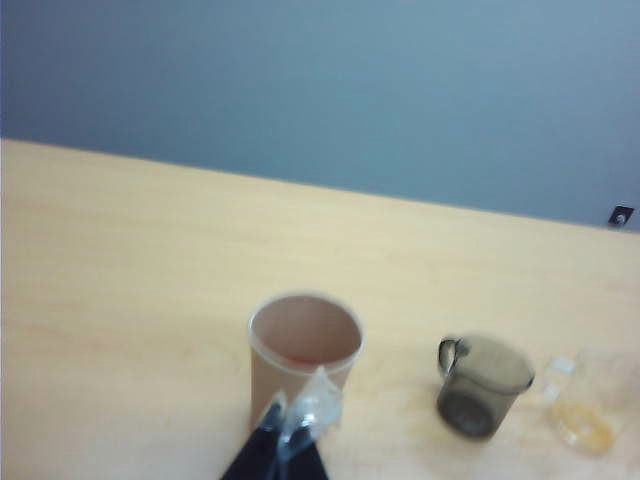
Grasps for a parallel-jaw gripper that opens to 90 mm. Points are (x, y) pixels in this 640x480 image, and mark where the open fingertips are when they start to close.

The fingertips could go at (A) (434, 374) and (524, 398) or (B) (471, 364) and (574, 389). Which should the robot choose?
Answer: A

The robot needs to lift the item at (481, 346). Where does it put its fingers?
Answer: [[430, 357], [532, 414]]

